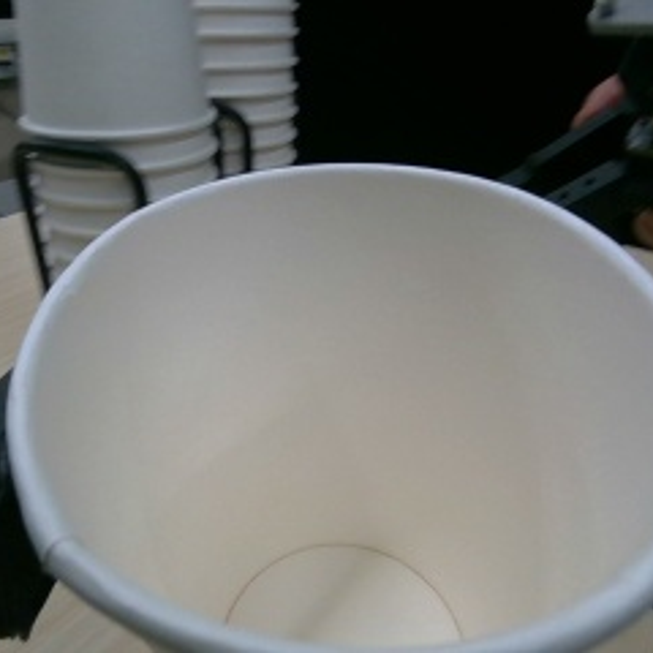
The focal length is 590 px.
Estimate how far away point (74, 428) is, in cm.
7.6
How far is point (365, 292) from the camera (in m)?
0.11
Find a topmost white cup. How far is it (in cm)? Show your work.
Pixel: (110, 50)
Endpoints: (23, 69), (199, 69)
Span in pixels = 199 - 23 = 176 px
True span ≈ 7.3 cm
Distance = focal length · true span / span in pixels = 590 · 7.3 / 176 = 24.5 cm
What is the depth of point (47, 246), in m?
0.29
